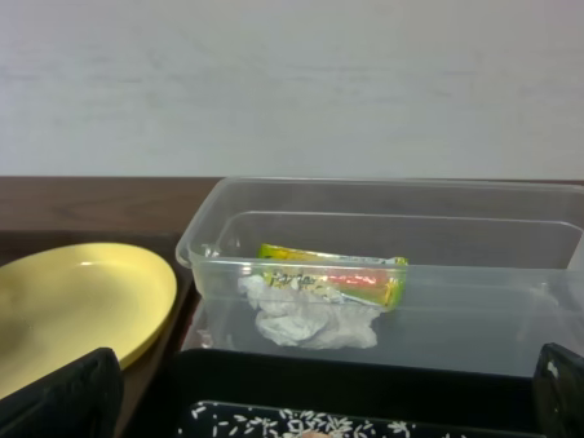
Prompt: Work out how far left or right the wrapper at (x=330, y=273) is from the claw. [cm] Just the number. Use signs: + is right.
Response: +0.6

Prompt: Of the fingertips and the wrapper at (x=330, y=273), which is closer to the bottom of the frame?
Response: the fingertips

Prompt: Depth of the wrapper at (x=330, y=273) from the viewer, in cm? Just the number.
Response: 26.1

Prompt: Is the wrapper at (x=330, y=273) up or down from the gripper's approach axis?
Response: down

